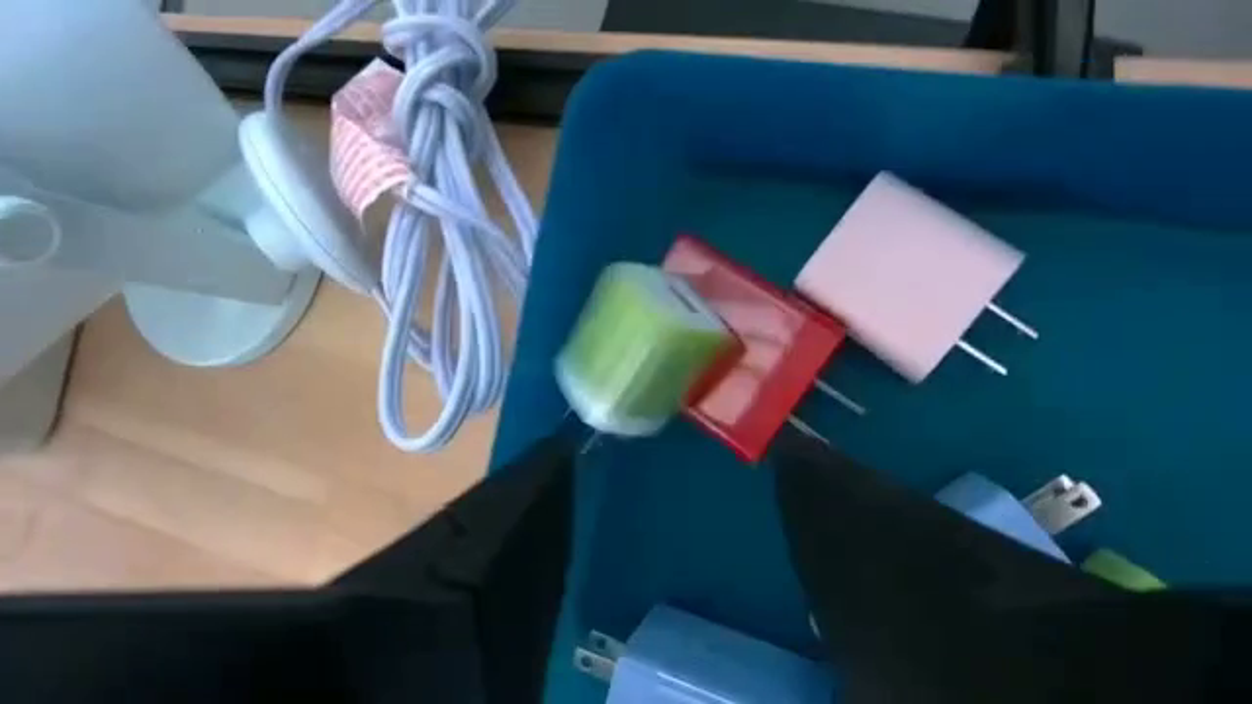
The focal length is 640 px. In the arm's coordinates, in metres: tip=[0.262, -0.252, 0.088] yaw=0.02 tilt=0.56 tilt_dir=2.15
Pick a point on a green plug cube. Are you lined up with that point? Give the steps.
Green plug cube: pixel (646, 351)
Where the gripper would land: (742, 441)
Error right in the image ≈ -0.015 m
Error up in the image ≈ 0.021 m
Image right, in the arm's axes = (cos(yaw), sin(yaw)) = (cos(0.02), sin(0.02)) = (1.000, 0.020)
Image up, in the arm's axes = (-sin(yaw), cos(yaw)) = (-0.020, 1.000)
Move = error right · image right + error up · image up = -0.015 · (1.000, 0.020) + 0.021 · (-0.020, 1.000) = (-0.015, 0.021) m
New position = tip + move = (0.262, -0.252) + (-0.015, 0.021) = (0.247, -0.231) m
Distance to move = √((-0.015)² + 0.021²) = 0.026 m
Lined up (within 0.02 m)? 0.026 ≥ 0.02, so no
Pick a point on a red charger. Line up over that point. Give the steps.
Red charger: pixel (761, 372)
Where the gripper would land: (742, 441)
Error right in the image ≈ 0.005 m
Error up in the image ≈ 0.019 m
Image right, in the arm's axes = (cos(yaw), sin(yaw)) = (cos(0.02), sin(0.02)) = (1.000, 0.020)
Image up, in the arm's axes = (-sin(yaw), cos(yaw)) = (-0.020, 1.000)
Move = error right · image right + error up · image up = 0.005 · (1.000, 0.020) + 0.019 · (-0.020, 1.000) = (0.005, 0.019) m
New position = tip + move = (0.262, -0.252) + (0.005, 0.019) = (0.267, -0.233) m
Distance to move = √(0.005² + 0.019²) = 0.01965 m
Lined up before moving (within 0.02 m)? 0.01965 < 0.02, so yes
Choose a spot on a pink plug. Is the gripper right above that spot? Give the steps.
Pink plug: pixel (910, 264)
Where the gripper would land: (742, 441)
Error right in the image ≈ 0.044 m
Error up in the image ≈ 0.045 m
Image right, in the arm's axes = (cos(yaw), sin(yaw)) = (cos(0.02), sin(0.02)) = (1.000, 0.020)
Image up, in the arm's axes = (-sin(yaw), cos(yaw)) = (-0.020, 1.000)
Move = error right · image right + error up · image up = 0.044 · (1.000, 0.020) + 0.045 · (-0.020, 1.000) = (0.043, 0.046) m
New position = tip + move = (0.262, -0.252) + (0.043, 0.046) = (0.305, -0.206) m
Distance to move = √(0.043² + 0.046²) = 0.063 m
Lined up (within 0.02 m)? 0.063 ≥ 0.02, so no
